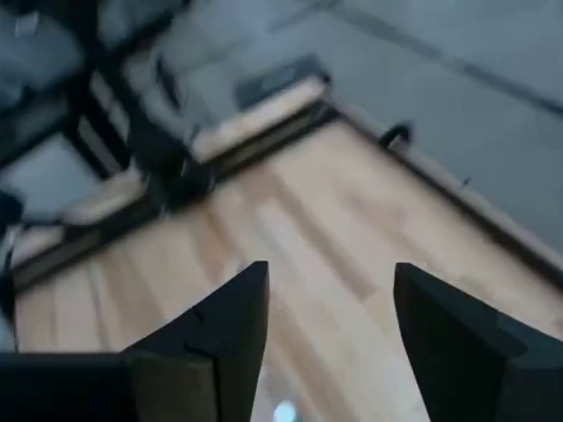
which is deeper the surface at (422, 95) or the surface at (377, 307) the surface at (422, 95)
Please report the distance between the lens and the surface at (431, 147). 1.92 m
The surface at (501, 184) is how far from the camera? 1.68 m
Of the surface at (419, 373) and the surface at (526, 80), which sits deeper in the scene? the surface at (526, 80)
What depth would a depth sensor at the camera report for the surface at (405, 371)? 0.48 m
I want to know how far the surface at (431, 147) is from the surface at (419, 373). 2.01 m
